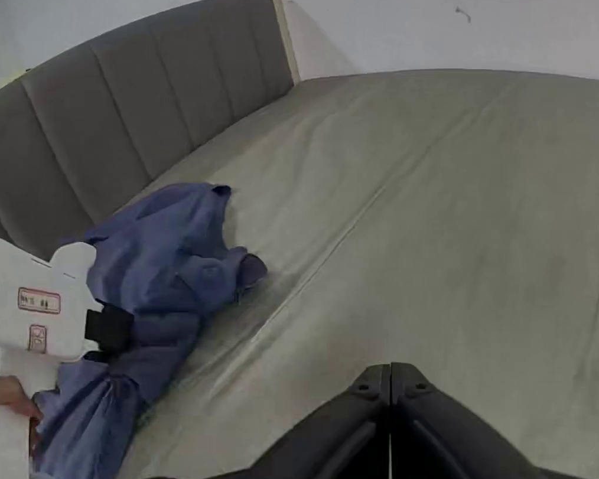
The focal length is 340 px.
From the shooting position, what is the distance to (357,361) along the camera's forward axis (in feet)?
0.836

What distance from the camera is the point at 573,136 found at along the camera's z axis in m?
0.388

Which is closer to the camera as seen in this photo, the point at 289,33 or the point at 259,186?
the point at 259,186

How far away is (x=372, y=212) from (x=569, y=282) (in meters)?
0.233

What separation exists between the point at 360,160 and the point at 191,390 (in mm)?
389

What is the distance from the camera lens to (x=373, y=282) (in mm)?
311

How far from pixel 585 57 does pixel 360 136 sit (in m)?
0.679

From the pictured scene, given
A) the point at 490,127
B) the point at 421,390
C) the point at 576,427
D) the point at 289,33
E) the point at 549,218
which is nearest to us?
the point at 421,390

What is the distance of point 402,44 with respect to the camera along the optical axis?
2.784 ft

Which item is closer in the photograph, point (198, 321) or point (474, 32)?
point (198, 321)

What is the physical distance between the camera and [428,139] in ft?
1.629

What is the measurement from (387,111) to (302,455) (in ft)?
2.209

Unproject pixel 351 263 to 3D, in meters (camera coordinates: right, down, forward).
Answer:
(0.053, 0.024, 0.339)

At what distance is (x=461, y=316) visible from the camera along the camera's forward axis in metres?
0.250

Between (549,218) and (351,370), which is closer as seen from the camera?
(351,370)

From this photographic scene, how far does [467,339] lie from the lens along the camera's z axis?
0.232 m

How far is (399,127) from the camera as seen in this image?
0.562 m

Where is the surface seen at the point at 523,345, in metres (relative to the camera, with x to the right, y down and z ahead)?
(0.167, 0.085, 0.208)

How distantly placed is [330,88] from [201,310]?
2.561 ft

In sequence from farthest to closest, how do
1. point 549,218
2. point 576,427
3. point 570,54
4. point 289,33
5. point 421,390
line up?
point 289,33 > point 570,54 > point 549,218 > point 576,427 > point 421,390

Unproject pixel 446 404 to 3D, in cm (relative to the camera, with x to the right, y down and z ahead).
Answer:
(3.6, 4.4, 7.4)

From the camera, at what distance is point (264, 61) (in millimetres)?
942

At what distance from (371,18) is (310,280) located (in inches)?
34.75
